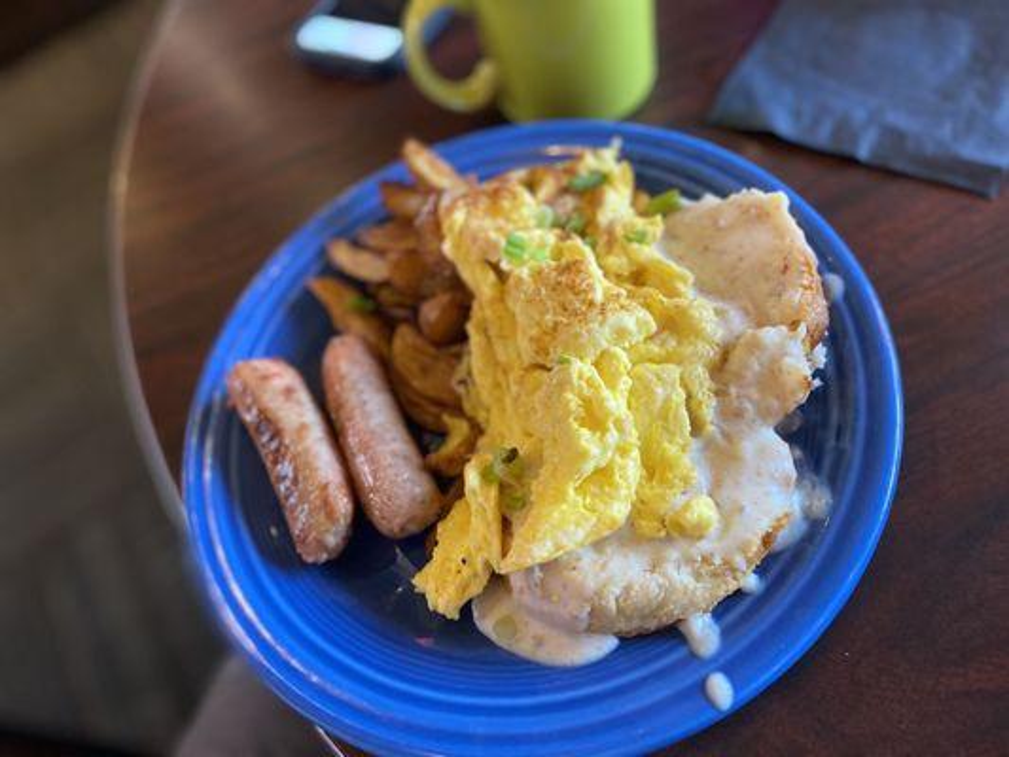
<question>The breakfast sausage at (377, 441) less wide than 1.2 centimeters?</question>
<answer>no</answer>
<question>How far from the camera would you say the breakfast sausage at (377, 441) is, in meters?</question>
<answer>0.522</answer>
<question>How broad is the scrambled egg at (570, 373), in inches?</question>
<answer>3.5</answer>
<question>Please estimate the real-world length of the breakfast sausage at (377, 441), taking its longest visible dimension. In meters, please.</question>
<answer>0.079</answer>
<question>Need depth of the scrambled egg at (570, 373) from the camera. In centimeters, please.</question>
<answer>48.0</answer>
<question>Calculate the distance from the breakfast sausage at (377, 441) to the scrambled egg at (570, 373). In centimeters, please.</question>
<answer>8.6</answer>
